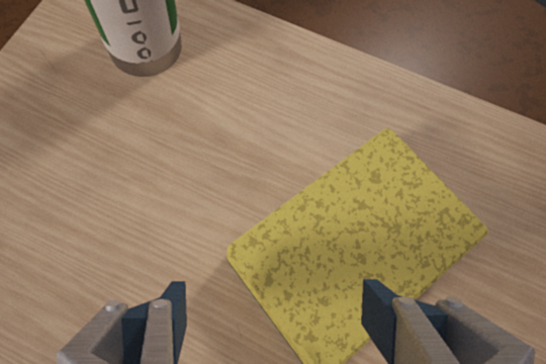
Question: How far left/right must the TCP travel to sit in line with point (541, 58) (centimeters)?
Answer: The side-to-side move that centers the gripper on point (541, 58) is 20 centimetres right.

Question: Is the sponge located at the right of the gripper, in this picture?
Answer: Yes.

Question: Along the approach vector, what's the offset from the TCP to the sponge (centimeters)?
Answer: The approach depth from the fingertips to the sponge is about 4 centimetres.

